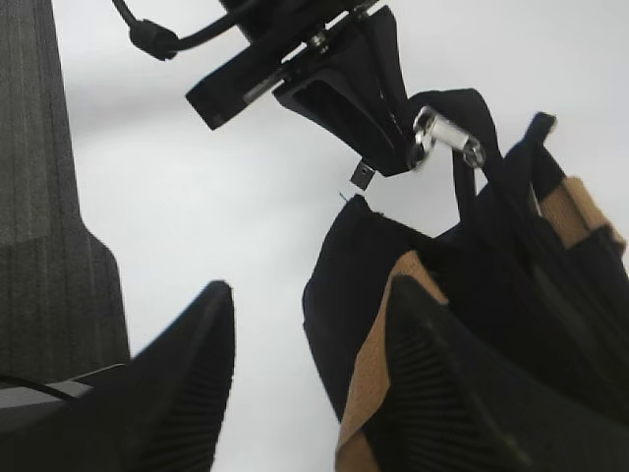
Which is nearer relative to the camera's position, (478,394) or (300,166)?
(478,394)

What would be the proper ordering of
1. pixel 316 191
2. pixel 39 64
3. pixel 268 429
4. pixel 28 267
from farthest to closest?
pixel 39 64
pixel 28 267
pixel 316 191
pixel 268 429

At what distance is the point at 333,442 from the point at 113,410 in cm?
30.4

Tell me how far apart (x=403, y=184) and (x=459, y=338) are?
350 mm

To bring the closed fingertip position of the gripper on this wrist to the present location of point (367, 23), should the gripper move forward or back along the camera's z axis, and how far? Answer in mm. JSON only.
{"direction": "forward", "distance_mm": 109}

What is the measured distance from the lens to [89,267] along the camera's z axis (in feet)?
4.309

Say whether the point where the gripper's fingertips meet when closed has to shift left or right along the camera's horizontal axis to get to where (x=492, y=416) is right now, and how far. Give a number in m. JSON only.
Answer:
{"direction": "right", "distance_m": 0.025}

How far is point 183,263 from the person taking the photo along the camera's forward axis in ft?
1.352

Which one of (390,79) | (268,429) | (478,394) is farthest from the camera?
(268,429)

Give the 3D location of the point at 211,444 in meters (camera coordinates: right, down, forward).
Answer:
(-0.022, 0.047, 0.100)

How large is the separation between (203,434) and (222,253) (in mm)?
327

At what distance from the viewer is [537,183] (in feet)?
0.856

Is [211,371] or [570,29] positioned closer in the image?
[211,371]

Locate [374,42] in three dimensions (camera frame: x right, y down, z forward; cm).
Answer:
(2.8, -8.4, 23.3)

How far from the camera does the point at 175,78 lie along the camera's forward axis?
1.692 feet

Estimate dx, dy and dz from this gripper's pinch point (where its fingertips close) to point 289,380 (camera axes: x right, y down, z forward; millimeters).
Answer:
(-19, 95, 239)

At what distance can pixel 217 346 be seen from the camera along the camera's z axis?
0.101 metres

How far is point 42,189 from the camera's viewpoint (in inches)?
56.80

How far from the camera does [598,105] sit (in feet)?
1.489

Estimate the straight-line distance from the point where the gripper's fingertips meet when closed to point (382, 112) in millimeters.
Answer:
153

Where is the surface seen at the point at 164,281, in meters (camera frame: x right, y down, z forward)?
(-0.127, 0.053, 0.405)

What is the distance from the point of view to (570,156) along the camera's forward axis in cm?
43.0

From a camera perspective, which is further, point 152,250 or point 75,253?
point 75,253

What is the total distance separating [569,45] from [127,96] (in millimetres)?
457

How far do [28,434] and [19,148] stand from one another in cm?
172.6

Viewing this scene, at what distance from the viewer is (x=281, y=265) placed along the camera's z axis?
0.404 meters

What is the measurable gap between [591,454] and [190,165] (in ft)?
1.441
